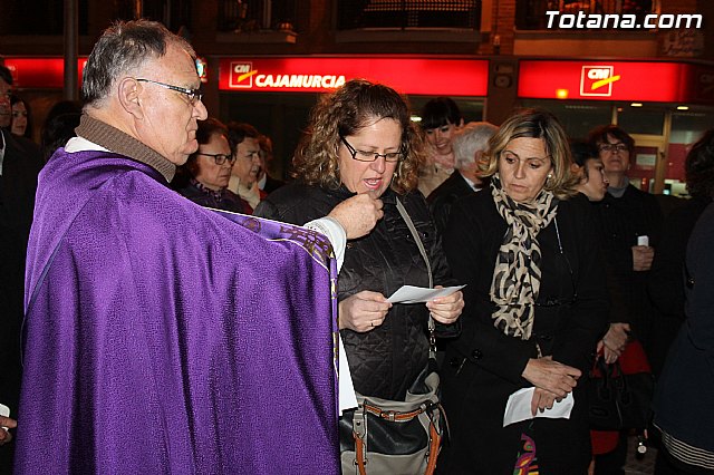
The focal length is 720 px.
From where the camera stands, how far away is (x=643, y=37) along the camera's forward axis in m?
14.2

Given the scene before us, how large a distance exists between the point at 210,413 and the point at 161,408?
0.14 meters

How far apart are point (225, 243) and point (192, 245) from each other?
10 cm

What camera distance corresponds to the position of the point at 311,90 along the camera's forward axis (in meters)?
16.6

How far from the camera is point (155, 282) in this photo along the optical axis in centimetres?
197

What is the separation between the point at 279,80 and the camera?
16812 mm

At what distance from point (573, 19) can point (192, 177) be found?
11.8m

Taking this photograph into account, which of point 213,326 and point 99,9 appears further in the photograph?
point 99,9

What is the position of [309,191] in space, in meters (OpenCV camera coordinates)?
(-0.19, -0.19, 2.92)

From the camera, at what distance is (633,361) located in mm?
4207

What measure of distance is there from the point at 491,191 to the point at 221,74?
48.5ft

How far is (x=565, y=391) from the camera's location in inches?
129

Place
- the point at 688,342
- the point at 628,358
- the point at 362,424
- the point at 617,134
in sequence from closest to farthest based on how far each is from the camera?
1. the point at 362,424
2. the point at 688,342
3. the point at 628,358
4. the point at 617,134

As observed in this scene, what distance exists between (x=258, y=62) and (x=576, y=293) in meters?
14.6

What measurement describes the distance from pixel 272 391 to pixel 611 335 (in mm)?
2629

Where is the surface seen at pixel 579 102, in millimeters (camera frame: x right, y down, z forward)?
(4468, -2721, 14539)

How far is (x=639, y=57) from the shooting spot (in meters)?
14.1

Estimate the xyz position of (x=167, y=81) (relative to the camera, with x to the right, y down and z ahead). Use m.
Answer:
(-0.57, -0.47, 2.18)

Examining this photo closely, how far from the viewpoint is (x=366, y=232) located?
8.29 feet

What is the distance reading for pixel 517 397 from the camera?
3.32 meters

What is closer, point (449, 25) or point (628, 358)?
point (628, 358)

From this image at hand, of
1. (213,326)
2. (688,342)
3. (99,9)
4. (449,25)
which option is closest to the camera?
(213,326)

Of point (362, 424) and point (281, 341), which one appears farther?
point (362, 424)
